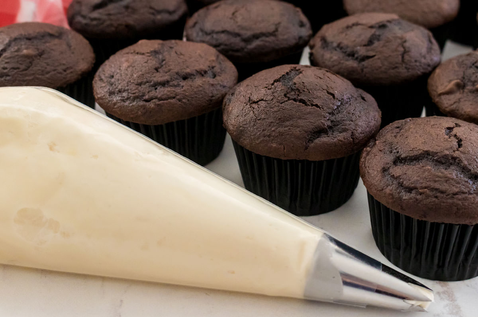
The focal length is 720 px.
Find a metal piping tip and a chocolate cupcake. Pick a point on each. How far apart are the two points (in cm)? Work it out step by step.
Metal piping tip: at (361, 280), depth ≈ 28.2 cm
Chocolate cupcake: at (300, 135), depth ≈ 31.2 cm
Difference across the image ≈ 6.1 cm
Depth difference = 31.2 − 28.2 = 3.0 cm
Straight-line distance = √(difference across the image² + depth difference²) = √(6.1² + 3.0²) = 6.8 cm
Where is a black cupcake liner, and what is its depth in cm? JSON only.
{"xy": [299, 180], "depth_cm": 32.9}
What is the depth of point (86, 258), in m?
0.293
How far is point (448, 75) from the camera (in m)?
0.351
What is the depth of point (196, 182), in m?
0.296
